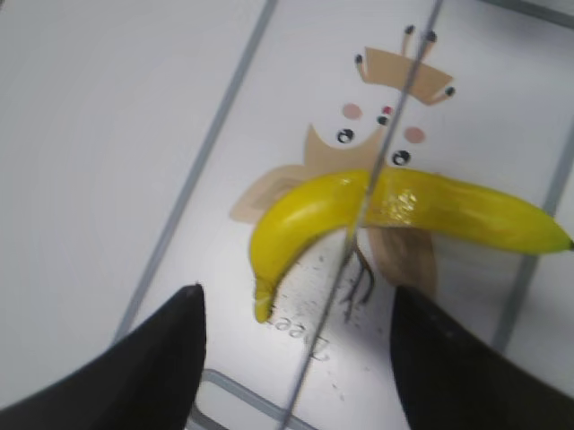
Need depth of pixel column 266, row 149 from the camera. About 11.8 in from the camera.
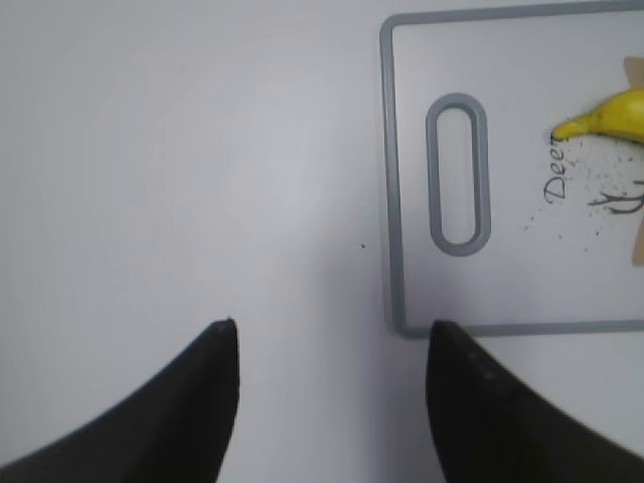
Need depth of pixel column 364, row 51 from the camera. About 13.5 in from the camera.
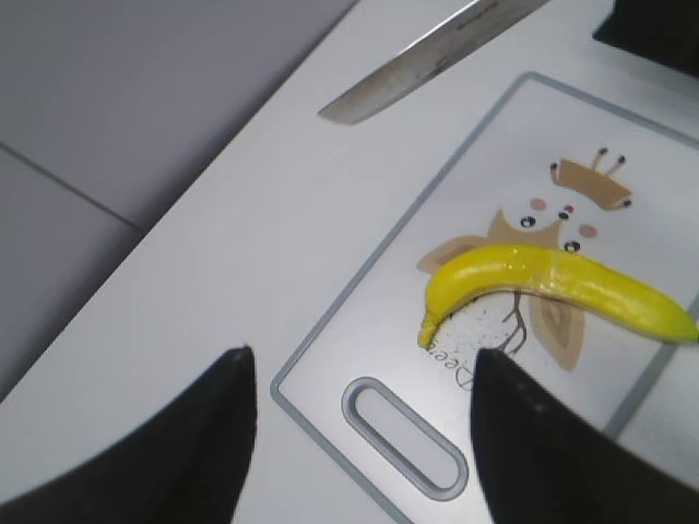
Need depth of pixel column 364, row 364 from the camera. About 17.2 in from the camera.
